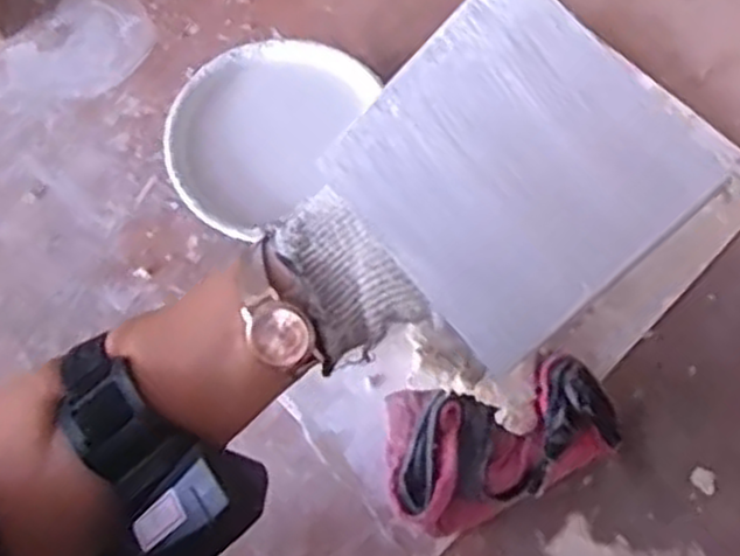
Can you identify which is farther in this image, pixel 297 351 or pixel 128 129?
pixel 128 129

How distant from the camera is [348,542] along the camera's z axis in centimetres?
62.3

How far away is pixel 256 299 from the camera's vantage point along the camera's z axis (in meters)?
0.35

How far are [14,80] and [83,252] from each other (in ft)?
0.60

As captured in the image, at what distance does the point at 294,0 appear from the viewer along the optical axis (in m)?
0.80

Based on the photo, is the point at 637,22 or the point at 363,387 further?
the point at 637,22

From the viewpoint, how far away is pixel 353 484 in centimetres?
63.8

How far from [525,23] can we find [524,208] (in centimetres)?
6.6

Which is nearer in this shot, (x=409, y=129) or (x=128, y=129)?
(x=409, y=129)

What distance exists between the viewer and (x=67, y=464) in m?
0.36

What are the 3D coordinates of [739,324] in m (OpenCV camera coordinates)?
(0.280, 0.035, 0.676)

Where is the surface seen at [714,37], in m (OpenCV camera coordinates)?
(0.298, -0.207, 0.768)

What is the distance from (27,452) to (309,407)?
0.32 m

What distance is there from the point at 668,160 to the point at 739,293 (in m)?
0.42

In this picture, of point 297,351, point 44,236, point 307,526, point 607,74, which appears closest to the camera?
point 607,74

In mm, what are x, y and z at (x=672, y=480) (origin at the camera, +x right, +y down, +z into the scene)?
(215, 144, 634)

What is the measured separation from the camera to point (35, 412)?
0.36 m

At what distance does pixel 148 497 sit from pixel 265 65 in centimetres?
43.3

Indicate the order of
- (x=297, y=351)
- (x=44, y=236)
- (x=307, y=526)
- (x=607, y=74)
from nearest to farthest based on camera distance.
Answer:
(x=607, y=74)
(x=297, y=351)
(x=307, y=526)
(x=44, y=236)

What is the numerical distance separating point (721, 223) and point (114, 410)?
0.52m

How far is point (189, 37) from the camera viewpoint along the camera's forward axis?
30.90 inches

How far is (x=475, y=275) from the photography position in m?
0.33

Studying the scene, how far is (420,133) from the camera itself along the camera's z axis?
0.34 metres
